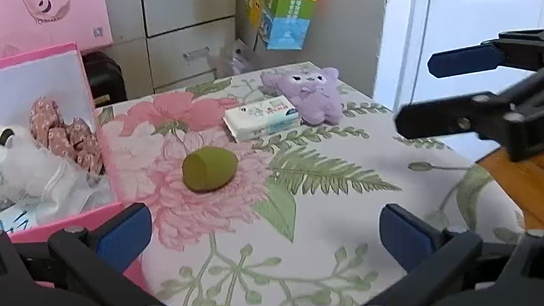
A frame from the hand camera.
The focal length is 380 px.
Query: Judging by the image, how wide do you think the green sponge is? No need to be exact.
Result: My estimate is 5cm.
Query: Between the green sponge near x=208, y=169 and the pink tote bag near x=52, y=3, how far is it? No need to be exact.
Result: Roughly 76cm in a straight line.
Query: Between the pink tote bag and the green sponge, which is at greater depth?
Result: The pink tote bag, I'd say.
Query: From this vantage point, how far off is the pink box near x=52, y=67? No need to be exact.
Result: That's 38cm.
